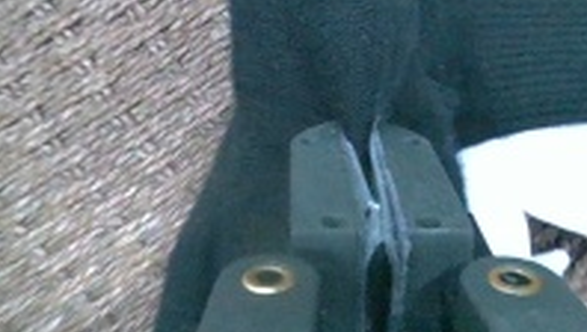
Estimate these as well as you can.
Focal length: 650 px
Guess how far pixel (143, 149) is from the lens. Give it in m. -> 0.233 meters
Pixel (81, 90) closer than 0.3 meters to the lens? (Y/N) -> Y
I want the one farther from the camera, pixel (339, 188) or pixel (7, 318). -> pixel (7, 318)
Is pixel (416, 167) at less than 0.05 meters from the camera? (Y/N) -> N
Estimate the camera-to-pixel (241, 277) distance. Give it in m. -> 0.072 meters
